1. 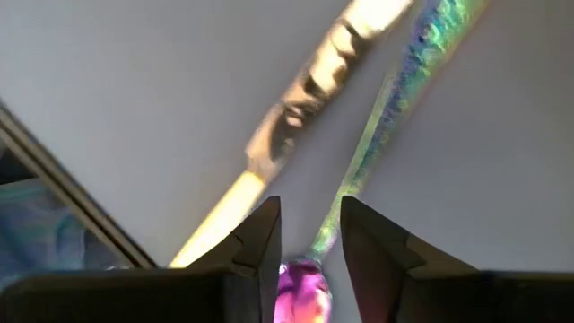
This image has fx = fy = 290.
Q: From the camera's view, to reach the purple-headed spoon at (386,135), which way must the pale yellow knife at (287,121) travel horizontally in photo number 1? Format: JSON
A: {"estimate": "right"}
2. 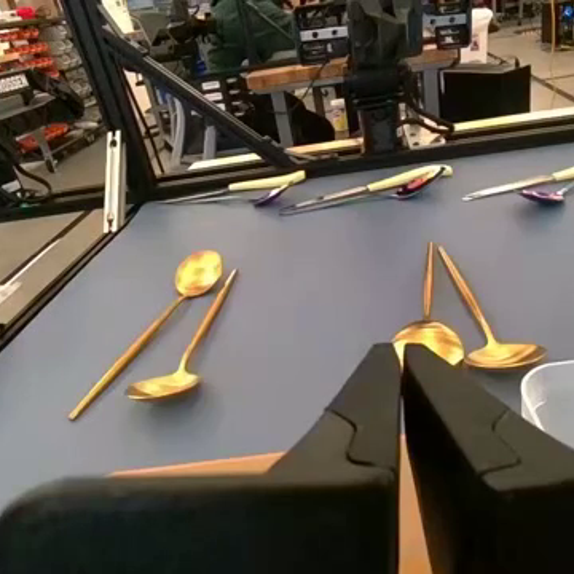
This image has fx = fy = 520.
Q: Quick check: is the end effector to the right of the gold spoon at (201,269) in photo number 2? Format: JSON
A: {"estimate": true}
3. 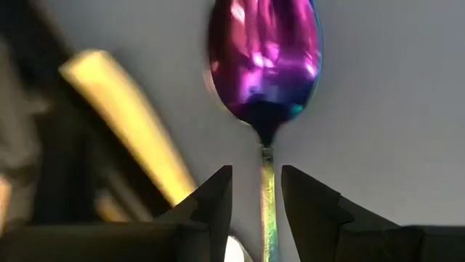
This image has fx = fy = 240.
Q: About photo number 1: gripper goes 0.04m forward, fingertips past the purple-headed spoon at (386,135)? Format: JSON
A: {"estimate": true}
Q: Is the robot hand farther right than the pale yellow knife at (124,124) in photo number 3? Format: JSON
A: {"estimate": true}
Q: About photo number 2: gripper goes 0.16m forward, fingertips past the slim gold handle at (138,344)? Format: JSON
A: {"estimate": false}
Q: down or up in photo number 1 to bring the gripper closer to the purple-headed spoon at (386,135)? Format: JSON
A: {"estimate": "up"}
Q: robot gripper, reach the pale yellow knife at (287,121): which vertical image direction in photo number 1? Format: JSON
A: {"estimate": "up"}
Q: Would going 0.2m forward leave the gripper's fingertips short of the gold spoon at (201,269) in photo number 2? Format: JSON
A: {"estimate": true}
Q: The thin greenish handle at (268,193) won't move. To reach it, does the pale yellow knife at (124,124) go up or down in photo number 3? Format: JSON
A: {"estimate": "down"}
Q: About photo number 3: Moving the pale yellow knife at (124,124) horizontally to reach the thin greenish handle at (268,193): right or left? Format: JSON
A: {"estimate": "right"}
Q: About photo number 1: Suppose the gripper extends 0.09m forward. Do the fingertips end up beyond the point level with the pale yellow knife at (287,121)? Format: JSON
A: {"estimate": true}
